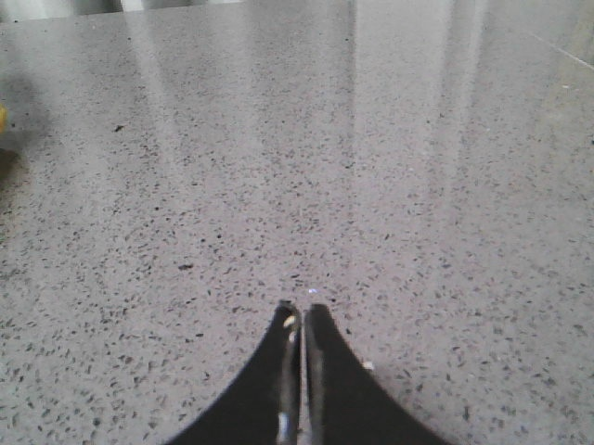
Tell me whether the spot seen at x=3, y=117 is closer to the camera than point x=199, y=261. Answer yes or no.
No.
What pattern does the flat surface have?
It is covered in small dark speckles.
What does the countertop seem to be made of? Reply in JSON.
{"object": "countertop", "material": "stone, likely granite"}
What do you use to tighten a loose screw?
A screwdriver
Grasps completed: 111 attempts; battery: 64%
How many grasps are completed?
111 grasp attempts have been completed.
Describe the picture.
A mostly bare, speckled grey surface stretches away from a blurry dark gripper at the bottom, with a bit of something yellow at the left edge.
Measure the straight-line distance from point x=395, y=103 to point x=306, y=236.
approx 157 millimeters
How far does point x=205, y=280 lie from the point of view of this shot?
Approximately 190 millimeters.
